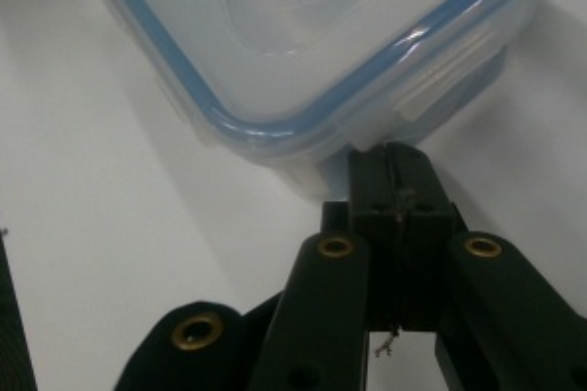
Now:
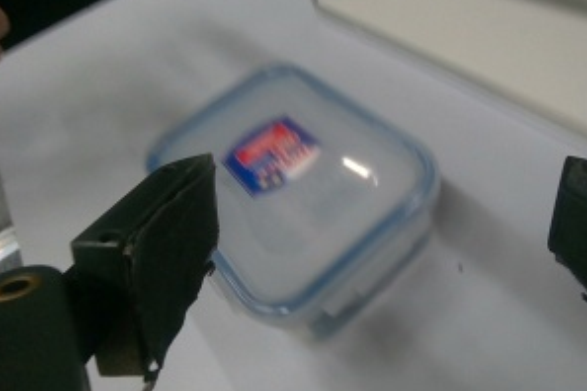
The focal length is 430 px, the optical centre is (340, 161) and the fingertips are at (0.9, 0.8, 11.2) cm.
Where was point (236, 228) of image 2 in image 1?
[204, 12]
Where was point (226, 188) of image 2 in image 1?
out of view
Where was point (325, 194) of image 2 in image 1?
out of view
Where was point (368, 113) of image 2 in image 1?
out of view
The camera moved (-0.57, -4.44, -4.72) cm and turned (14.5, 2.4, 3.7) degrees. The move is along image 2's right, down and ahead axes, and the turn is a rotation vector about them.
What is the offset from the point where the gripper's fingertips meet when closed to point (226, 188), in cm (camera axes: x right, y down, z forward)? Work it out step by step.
Match in image 1: out of view, so can't triangulate
Depth by eye ≈ 17.9 cm
Right of the camera = (x - centre x) * depth / focal length = (226 - 340) * 17.9 / 430 = -4.7 cm
Down from the camera = (y - centre y) * depth / focal length = (188 - 161) * 17.9 / 430 = 1.1 cm
From the fingertips = (right, down, depth) - fingertips = (-4.7, 1.1, 17.9) - (0.9, 0.8, 11.2) = (-5.6, 0.3, 6.7) cm
Between the fingers? no
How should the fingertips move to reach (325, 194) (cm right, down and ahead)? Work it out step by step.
Match in image 1: out of view, so can't triangulate
Depth by eye ≈ 16.5 cm
Right of the camera = (x - centre x) * depth / focal length = (325 - 340) * 16.5 / 430 = -0.6 cm
Down from the camera = (y - centre y) * depth / focal length = (194 - 161) * 16.5 / 430 = 1.3 cm
From the fingertips = (right, down, depth) - fingertips = (-0.6, 1.3, 16.5) - (0.9, 0.8, 11.2) = (-1.5, 0.5, 5.3) cm
Between the fingers? no
